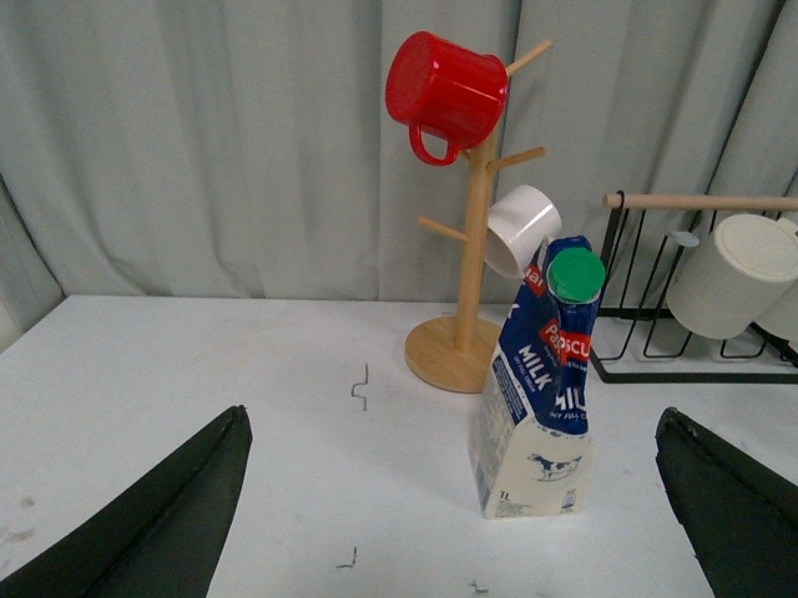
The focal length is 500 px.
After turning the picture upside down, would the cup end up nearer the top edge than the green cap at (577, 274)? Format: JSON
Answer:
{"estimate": "no"}
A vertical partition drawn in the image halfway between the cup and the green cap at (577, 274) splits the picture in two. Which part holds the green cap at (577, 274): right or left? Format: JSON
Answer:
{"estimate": "right"}
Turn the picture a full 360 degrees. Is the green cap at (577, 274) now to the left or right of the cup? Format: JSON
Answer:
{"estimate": "right"}
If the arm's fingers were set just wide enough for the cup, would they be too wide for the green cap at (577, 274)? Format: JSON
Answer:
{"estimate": "yes"}
